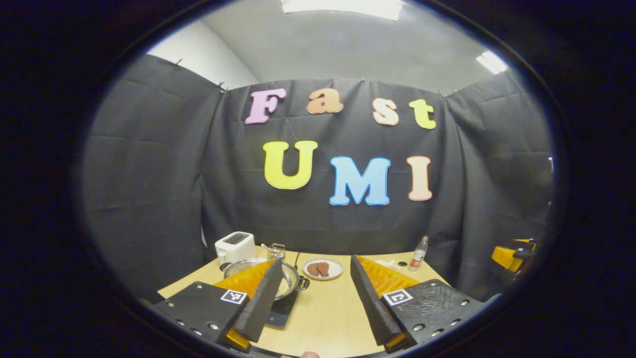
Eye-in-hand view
the toaster seen at [234, 246] depth estimate	24.0 inches
the plate seen at [322, 268] distance from lens	27.7 inches
Euclidean distance the toaster seen at [234, 246] to the plate seen at [322, 268]	17.8 inches
the surface at [377, 179] to the surface at [229, 97] dist	52.8 inches
the surface at [257, 165] to the surface at [293, 185] dist	11.2 inches
the surface at [252, 236] range from camera	30.5 inches
